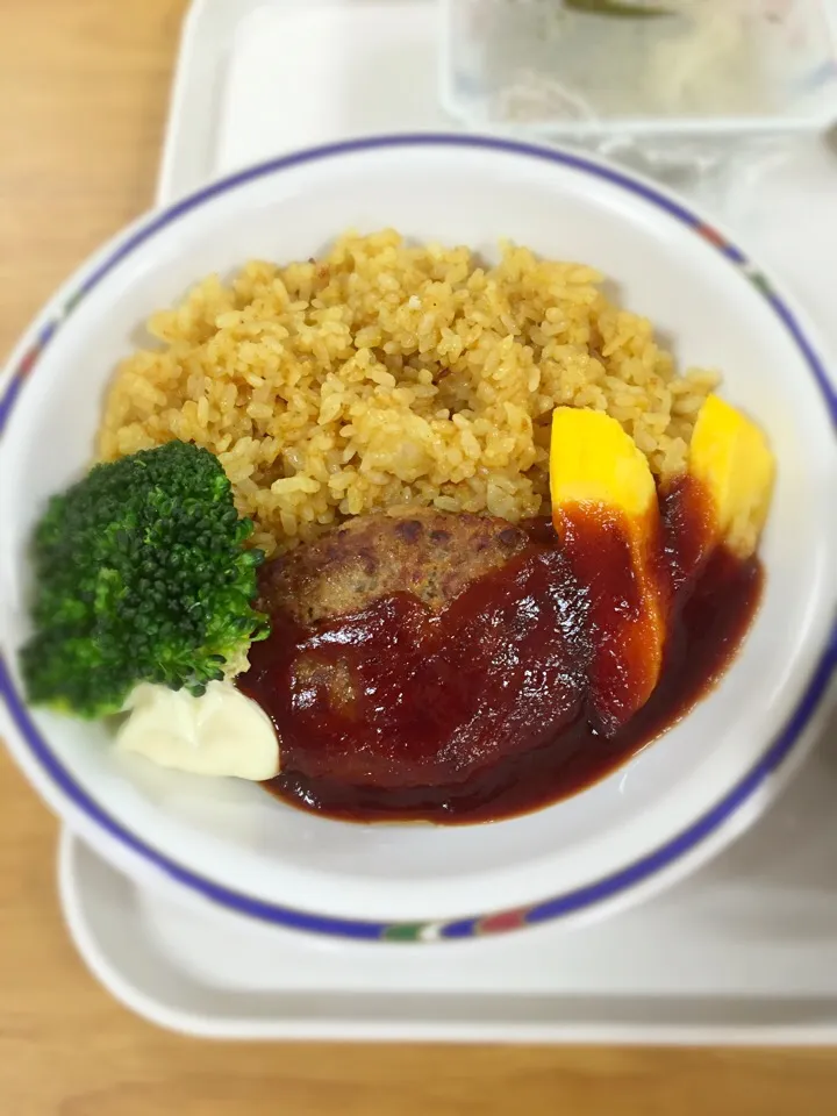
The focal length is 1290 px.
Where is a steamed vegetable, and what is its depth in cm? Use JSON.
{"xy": [620, 530], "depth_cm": 30.8}
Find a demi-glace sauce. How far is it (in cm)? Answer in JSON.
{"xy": [495, 681], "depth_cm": 30.1}
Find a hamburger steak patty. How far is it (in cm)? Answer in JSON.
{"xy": [416, 650], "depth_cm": 30.1}
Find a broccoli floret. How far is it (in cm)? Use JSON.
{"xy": [140, 581], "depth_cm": 29.4}
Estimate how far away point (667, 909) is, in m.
0.31
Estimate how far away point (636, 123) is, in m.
0.36
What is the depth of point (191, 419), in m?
0.33
